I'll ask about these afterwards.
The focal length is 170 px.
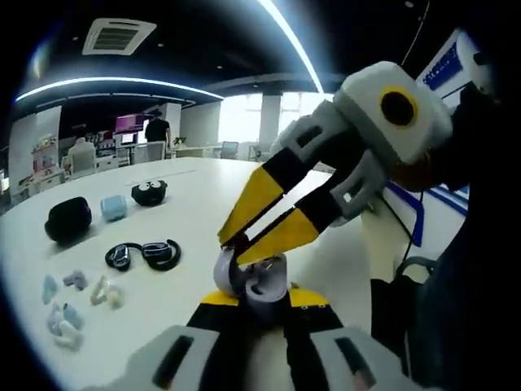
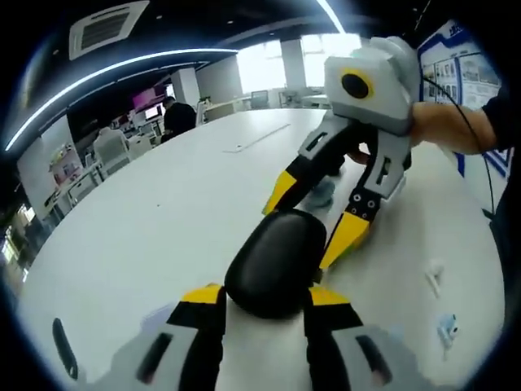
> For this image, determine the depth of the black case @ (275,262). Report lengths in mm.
104
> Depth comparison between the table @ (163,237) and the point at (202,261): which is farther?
table @ (163,237)
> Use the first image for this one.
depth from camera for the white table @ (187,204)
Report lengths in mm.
290
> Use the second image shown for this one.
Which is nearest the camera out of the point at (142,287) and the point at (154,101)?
point at (142,287)
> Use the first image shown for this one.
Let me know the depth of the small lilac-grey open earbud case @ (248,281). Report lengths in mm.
90
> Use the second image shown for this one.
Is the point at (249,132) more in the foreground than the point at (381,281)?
no
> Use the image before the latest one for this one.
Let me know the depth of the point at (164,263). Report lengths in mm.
133
